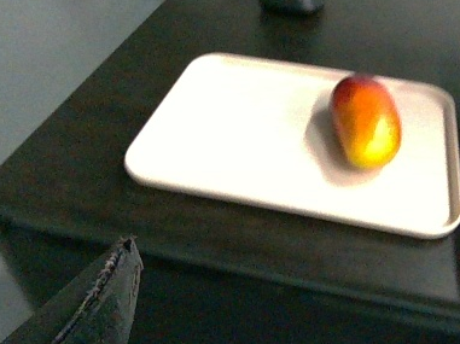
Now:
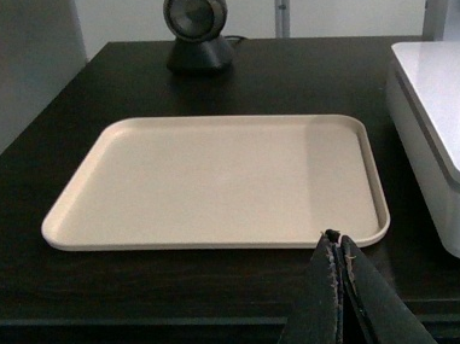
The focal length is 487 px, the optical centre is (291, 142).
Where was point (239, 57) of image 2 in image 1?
[333, 0]
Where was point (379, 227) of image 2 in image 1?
[450, 219]
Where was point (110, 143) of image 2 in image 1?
[196, 76]
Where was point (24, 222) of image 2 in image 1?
[109, 146]
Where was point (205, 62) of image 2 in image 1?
[298, 3]
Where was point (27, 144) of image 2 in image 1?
[118, 64]
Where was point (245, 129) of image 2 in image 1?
[329, 84]
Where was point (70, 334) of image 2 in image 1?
[141, 261]
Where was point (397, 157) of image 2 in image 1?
out of view
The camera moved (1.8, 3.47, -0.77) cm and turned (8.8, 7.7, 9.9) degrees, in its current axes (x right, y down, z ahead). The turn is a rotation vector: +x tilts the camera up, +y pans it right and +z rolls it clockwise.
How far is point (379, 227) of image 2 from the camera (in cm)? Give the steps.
Same point in image 1: (450, 219)
Lens distortion: small
Without the rotation = (450, 219) rotated by (-8.8, -7.7, -9.9) degrees = (401, 270)
Shift in y = 270 − 227 = 43 px
Pixels from centre = 270 − 142 = 128 px
Depth = (focal length × move down − pixels from centre × move ahead) / shift = (487 × 3.47 − 128 × (-0.77)) / 43 = (1689.89 − (-98.56)) / 43 = 1788.45 / 43 = 41.6 cm
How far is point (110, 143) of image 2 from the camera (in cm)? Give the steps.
Same point in image 1: (196, 76)
Lens distortion: small
Without the rotation = (196, 76) rotated by (-8.8, -7.7, -9.9) degrees = (123, 173)
Shift in y = 173 − 143 = 30 px
Pixels from centre = 173 − 142 = 31 px
Depth = (focal length × move down − pixels from centre × move ahead) / shift = (487 × 3.47 − 31 × (-0.77)) / 30 = (1689.89 − (-23.87)) / 30 = 1713.76 / 30 = 57.1 cm
